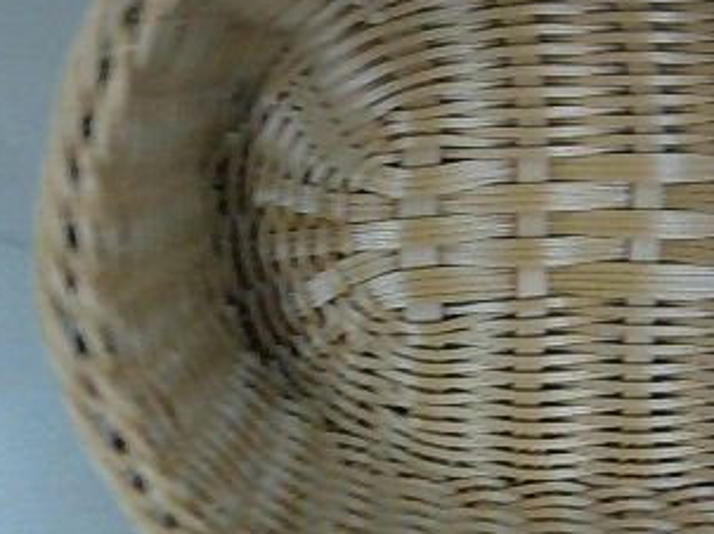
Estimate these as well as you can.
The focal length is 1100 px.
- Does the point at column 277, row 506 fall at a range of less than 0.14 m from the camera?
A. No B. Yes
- A
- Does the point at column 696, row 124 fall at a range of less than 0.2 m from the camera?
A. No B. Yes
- A
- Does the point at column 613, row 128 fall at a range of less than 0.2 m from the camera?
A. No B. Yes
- A
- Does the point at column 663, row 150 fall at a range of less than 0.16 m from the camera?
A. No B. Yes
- A
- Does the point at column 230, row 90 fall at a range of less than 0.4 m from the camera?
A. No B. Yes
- B
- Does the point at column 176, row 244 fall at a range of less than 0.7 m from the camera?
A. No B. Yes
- B
